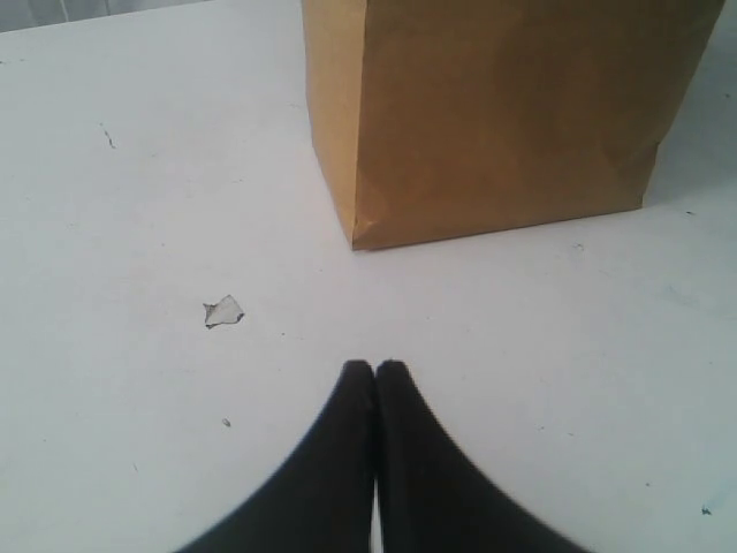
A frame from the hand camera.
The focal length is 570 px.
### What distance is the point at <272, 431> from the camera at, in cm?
25.3 cm.

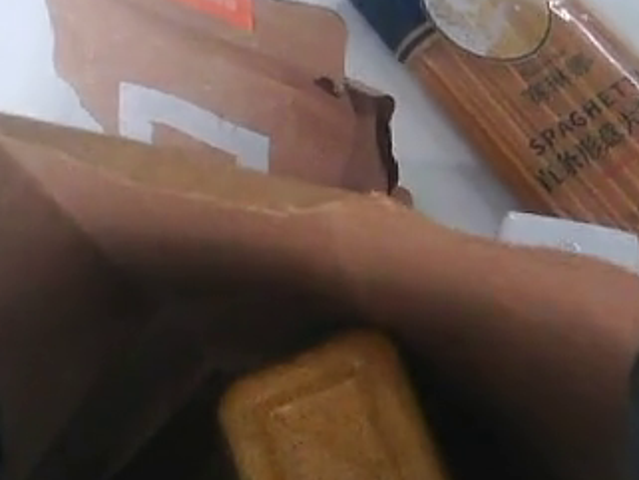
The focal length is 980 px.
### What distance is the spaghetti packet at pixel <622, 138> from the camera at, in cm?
42.0 cm.

